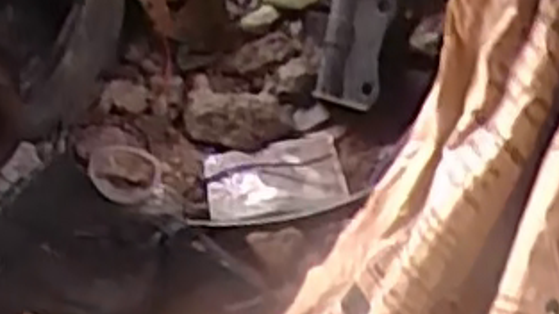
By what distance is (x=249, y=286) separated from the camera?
0.948 meters

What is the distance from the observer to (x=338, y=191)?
1.003 metres

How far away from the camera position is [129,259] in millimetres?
929

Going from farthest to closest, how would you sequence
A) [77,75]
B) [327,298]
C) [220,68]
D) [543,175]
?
1. [220,68]
2. [77,75]
3. [327,298]
4. [543,175]

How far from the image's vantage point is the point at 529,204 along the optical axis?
47.2 cm

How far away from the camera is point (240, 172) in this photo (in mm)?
1004

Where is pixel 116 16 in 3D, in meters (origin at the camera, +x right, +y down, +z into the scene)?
(-0.178, -0.154, 1.153)

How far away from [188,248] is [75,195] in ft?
0.416

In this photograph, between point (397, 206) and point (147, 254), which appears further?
point (147, 254)

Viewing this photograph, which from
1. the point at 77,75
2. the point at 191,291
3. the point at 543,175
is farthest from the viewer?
the point at 77,75

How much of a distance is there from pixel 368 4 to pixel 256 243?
255mm

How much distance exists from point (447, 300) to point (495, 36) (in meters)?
0.128

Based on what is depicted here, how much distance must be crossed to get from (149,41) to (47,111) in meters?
0.191

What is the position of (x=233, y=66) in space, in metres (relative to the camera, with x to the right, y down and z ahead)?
(-0.050, -0.098, 1.141)

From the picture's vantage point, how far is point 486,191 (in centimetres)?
48.5

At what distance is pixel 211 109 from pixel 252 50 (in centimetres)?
9.1

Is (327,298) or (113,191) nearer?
(327,298)

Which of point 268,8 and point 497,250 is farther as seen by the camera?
point 268,8

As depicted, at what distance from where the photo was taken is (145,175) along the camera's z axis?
1011 millimetres

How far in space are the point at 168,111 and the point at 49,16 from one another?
185mm

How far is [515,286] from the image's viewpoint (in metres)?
0.467

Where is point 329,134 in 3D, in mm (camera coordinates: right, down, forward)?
(50, -22, 1038)

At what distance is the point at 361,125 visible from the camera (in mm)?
1035
